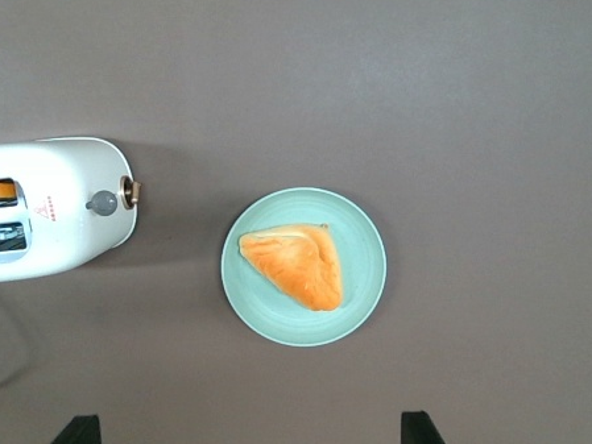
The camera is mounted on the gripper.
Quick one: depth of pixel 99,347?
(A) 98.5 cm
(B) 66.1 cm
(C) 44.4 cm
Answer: (B) 66.1 cm
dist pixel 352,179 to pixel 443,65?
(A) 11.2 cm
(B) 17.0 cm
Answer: (B) 17.0 cm
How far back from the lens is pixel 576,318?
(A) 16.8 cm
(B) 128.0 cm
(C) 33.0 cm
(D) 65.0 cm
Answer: (D) 65.0 cm
